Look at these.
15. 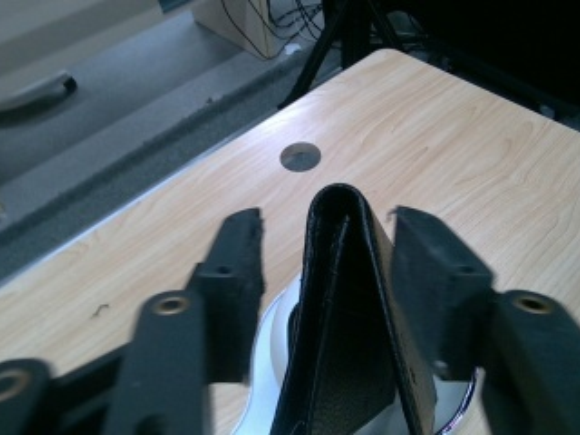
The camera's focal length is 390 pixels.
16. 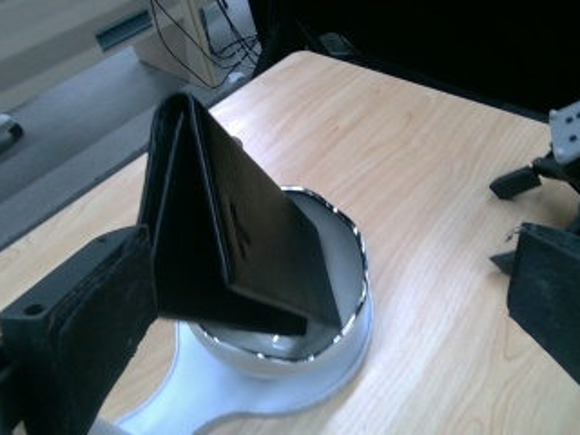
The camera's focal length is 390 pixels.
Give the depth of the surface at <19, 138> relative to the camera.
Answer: 1.60m
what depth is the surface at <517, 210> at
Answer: 0.38m
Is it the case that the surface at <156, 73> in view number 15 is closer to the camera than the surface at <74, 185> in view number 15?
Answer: nope
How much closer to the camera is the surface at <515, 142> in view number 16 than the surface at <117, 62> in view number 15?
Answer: 1.27m
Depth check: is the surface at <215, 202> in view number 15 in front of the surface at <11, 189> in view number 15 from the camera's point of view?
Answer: yep
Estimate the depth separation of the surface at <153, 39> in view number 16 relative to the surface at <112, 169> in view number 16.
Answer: 0.27m
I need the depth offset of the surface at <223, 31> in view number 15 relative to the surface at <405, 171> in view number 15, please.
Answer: 1.29m
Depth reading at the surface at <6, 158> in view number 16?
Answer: 1.53m
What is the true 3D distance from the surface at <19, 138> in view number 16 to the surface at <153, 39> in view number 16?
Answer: 0.69m
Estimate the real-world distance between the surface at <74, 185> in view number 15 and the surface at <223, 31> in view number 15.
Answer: 0.93m
